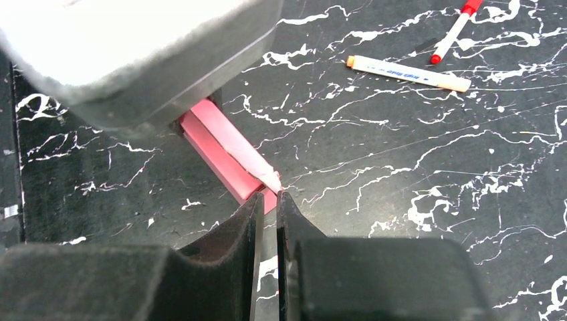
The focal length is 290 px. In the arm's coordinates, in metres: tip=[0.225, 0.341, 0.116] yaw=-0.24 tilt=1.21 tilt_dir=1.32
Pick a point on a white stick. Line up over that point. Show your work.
White stick: pixel (363, 63)
Where the gripper would land: (268, 223)
Error right in the picture ≈ 0.090 m
Error up in the picture ≈ 0.152 m
Picture right, in the arm's axes = (cos(yaw), sin(yaw)) = (cos(-0.24), sin(-0.24)) = (0.971, -0.238)
Picture up, in the arm's axes = (-sin(yaw), cos(yaw)) = (0.238, 0.971)
Move = error right × picture right + error up × picture up = 0.090 × (0.971, -0.238) + 0.152 × (0.238, 0.971) = (0.124, 0.126) m
Target = tip + move = (0.225, 0.341) + (0.124, 0.126) = (0.349, 0.467) m
Distance to move = √(0.124² + 0.126²) = 0.177 m
Lined up already (within 0.02 m)? 0.177 ≥ 0.02, so no
